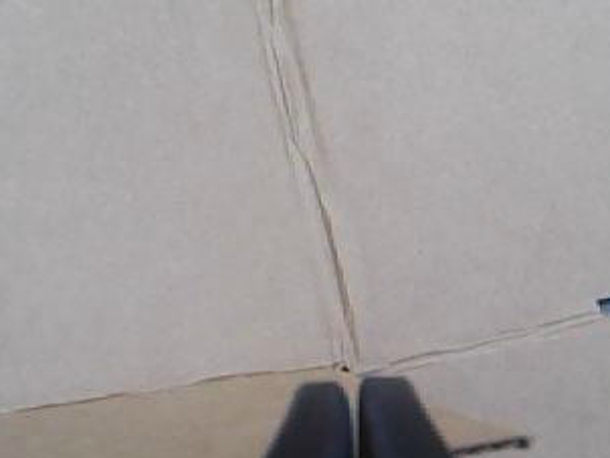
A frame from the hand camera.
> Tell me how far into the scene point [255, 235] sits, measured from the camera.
24.4 cm
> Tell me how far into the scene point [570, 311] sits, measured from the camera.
23.1 cm
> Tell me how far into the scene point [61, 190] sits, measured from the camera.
25.2 cm
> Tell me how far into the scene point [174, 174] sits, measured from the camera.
25.1 cm
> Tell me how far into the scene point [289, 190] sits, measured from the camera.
24.7 cm
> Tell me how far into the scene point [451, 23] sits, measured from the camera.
25.7 cm
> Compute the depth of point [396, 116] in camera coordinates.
25.1 cm
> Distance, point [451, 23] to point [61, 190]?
10.8 cm
